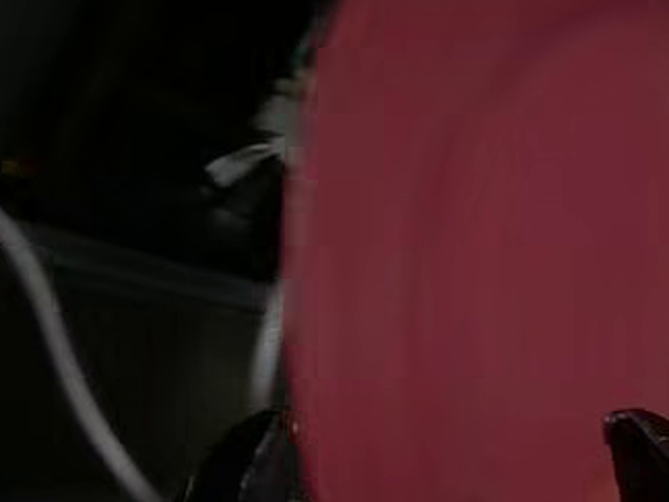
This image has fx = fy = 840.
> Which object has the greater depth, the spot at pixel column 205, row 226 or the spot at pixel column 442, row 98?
The spot at pixel column 205, row 226.
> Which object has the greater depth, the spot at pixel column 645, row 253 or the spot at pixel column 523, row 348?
The spot at pixel column 645, row 253.
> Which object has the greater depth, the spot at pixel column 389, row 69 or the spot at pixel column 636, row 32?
The spot at pixel column 636, row 32.
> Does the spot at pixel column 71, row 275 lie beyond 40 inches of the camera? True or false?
False.
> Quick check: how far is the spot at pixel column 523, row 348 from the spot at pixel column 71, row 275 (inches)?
15.1 inches.
